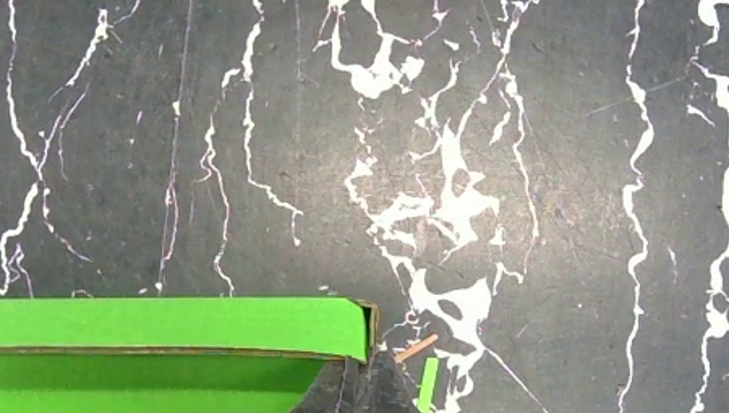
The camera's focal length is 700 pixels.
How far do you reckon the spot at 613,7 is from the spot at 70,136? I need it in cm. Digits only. 18.7
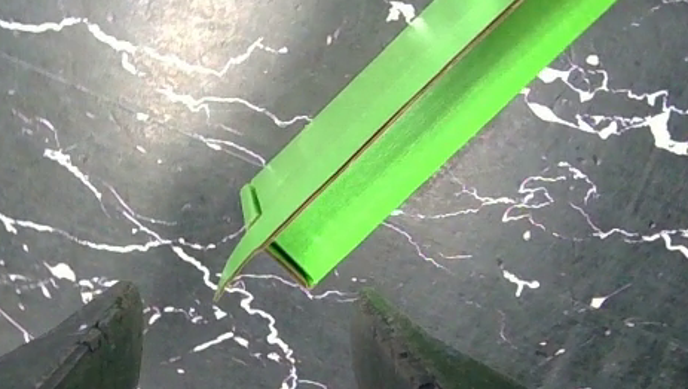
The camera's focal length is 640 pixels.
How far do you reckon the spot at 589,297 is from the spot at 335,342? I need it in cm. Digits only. 10.7
